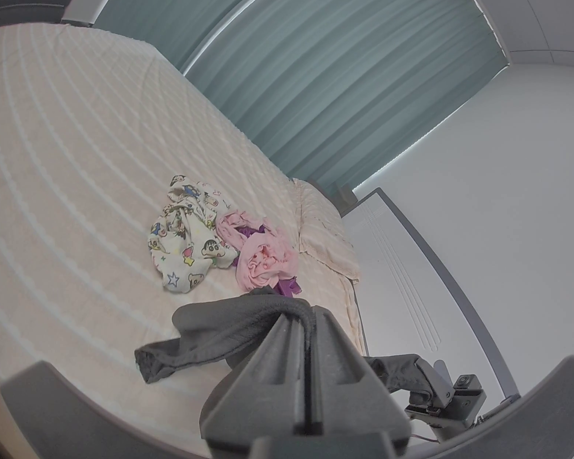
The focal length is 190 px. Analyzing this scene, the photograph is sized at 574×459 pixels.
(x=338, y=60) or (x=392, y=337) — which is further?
(x=338, y=60)

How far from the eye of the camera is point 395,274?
0.795 metres

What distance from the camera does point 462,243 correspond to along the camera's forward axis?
0.620m

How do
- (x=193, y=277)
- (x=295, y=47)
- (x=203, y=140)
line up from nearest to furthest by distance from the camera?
(x=193, y=277) → (x=203, y=140) → (x=295, y=47)

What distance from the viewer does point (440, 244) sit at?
70.7 centimetres

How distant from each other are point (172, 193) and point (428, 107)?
192.3 centimetres

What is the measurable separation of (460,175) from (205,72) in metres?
1.986

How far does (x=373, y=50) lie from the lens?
3.233 ft

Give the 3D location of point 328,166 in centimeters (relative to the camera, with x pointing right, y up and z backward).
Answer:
(36.6, 56.4, -160.9)

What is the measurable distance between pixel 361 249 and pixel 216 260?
870 millimetres

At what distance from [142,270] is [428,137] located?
1.939 metres

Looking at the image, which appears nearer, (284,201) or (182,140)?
(182,140)

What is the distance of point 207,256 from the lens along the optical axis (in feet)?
1.337

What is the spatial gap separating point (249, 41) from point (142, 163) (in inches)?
54.39

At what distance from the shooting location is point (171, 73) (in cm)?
84.4

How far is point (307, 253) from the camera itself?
83.5 centimetres

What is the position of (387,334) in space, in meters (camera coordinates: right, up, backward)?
(0.388, -0.429, -0.648)

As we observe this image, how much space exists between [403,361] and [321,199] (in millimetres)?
1156

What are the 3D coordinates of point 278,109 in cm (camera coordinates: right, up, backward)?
(-8.1, 95.0, -134.0)

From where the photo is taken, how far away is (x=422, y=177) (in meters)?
1.051

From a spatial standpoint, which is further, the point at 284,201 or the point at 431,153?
the point at 431,153

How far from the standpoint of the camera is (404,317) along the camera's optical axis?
641 millimetres

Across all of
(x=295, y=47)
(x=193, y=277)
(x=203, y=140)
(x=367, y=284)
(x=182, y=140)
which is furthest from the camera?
(x=295, y=47)
